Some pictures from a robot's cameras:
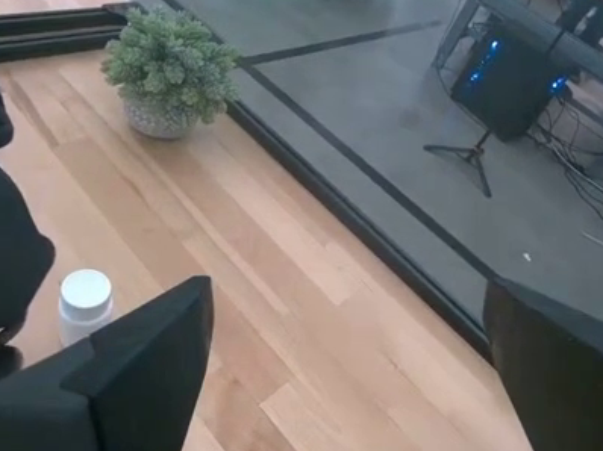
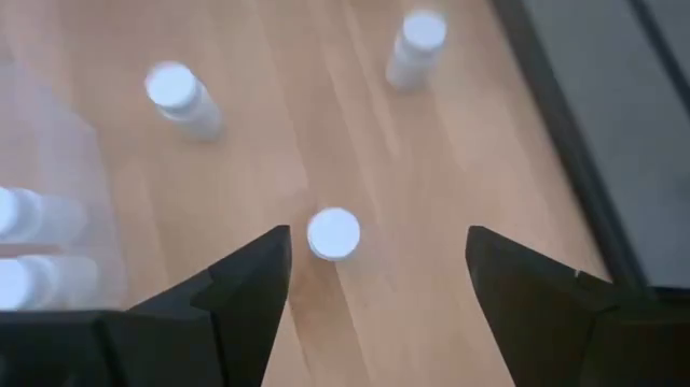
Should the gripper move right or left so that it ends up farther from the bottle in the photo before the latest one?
Right
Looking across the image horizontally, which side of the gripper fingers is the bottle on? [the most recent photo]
Left
